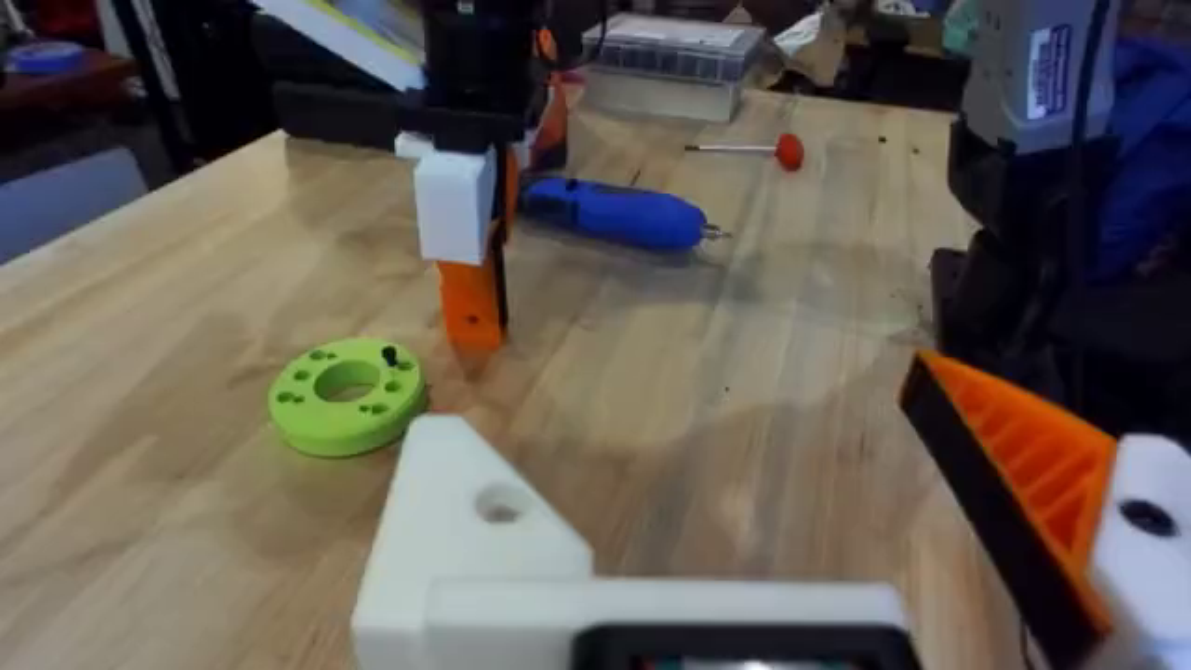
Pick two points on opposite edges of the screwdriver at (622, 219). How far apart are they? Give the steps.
Actual size ≈ 4.5 cm
Edges: (618, 243), (629, 188)
Apparent size = √((629 − 618)² + (243 − 188)²) = 56 px
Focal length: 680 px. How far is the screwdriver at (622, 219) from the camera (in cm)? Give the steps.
Distance = focal length × actual size / apparent size = 680 × 4.5 / 56 = 54.6 cm
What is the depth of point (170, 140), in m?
2.201
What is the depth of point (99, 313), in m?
0.486
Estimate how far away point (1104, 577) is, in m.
0.129
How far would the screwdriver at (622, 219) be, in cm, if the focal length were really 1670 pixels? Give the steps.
Distance = focal length × actual size / apparent size = 1670 × 4.5 / 56 = 134.2 cm
